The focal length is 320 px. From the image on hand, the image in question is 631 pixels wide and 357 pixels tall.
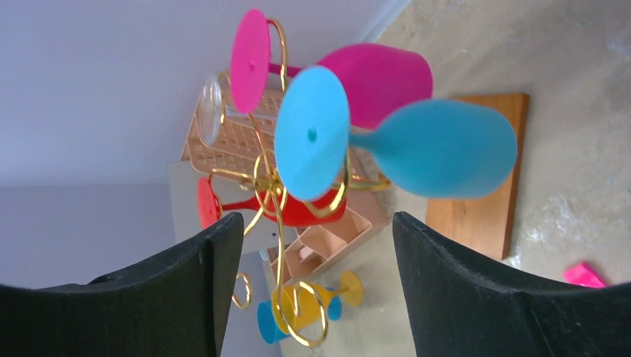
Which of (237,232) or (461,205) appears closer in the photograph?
(237,232)

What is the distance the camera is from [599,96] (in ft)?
1.124

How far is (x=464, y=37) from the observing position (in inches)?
18.18

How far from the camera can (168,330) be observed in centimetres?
7.5

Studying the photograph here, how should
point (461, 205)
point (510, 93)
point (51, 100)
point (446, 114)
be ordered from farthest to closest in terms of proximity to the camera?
point (51, 100) → point (461, 205) → point (510, 93) → point (446, 114)

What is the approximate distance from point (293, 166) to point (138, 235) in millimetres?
876

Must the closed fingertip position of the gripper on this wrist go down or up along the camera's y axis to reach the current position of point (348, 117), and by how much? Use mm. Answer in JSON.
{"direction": "up", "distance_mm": 49}

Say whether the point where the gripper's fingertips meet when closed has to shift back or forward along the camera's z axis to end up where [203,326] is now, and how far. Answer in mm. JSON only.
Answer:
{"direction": "back", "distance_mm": 53}

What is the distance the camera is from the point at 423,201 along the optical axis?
529 mm

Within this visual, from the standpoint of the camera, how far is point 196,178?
70.9 cm

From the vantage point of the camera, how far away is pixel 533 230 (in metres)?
0.399

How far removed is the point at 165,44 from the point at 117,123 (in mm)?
251

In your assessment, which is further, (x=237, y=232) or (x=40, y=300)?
(x=237, y=232)

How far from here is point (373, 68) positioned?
0.913 ft

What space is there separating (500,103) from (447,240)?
37.8cm

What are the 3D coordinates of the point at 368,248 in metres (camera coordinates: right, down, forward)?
(0.093, 0.127, 0.639)

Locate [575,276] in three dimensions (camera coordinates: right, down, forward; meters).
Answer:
(0.283, 0.103, 0.356)

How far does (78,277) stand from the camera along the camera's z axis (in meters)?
0.797

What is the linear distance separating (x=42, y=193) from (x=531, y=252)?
107.8cm

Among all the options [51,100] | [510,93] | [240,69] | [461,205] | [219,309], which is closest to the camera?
[219,309]

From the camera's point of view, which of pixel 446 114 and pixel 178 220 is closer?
pixel 446 114

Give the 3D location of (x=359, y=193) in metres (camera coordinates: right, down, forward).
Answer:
(0.071, 0.017, 0.601)

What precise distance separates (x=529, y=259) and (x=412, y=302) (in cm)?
37.0

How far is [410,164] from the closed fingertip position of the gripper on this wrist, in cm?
9.3

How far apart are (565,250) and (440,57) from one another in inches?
12.38

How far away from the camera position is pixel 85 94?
57.0 cm

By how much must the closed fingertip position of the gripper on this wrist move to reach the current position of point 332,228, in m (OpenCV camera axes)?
(0.022, 0.072, 0.482)
